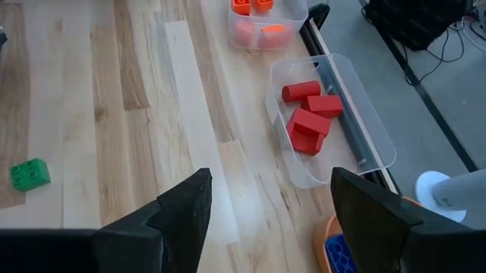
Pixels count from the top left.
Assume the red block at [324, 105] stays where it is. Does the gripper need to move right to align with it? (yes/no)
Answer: yes
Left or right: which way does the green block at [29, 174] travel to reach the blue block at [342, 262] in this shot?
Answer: right
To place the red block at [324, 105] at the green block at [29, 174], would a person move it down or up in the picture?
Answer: down
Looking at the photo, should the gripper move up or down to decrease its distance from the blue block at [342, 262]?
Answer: down
